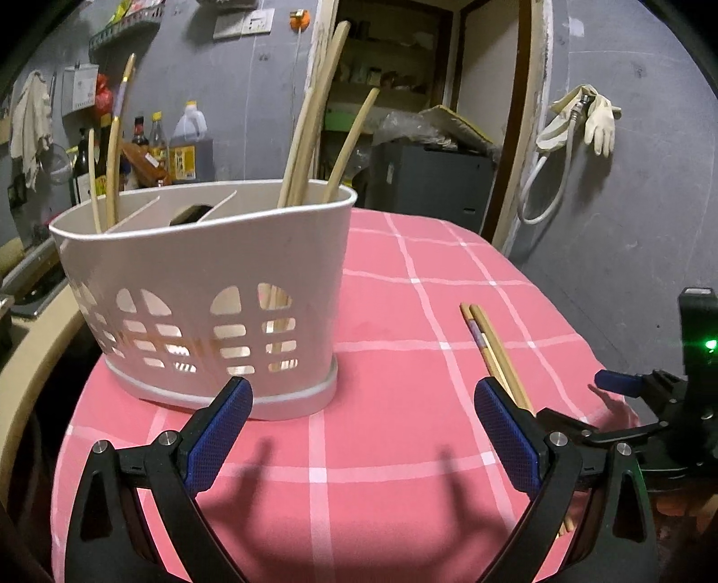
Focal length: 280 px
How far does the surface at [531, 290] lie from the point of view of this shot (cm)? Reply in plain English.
The distance between the camera and the surface at [531, 290] comes out to 32.1 cm.
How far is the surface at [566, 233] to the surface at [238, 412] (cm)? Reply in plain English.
The surface at [566, 233] and the surface at [238, 412] are 99.0 cm apart.
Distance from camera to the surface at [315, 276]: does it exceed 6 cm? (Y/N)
Y
